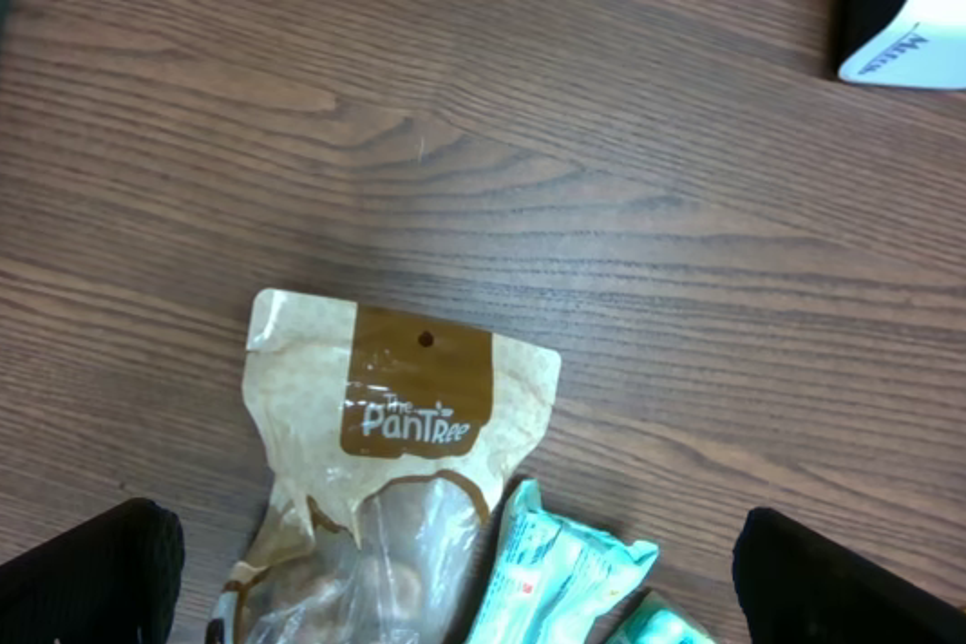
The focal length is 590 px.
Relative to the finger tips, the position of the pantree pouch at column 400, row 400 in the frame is higher.
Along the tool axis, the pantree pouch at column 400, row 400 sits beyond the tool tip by 0.143 m.
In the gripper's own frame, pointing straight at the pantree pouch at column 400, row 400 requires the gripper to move down.
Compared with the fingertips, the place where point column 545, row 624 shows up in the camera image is lower.
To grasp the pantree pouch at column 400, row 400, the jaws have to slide left.
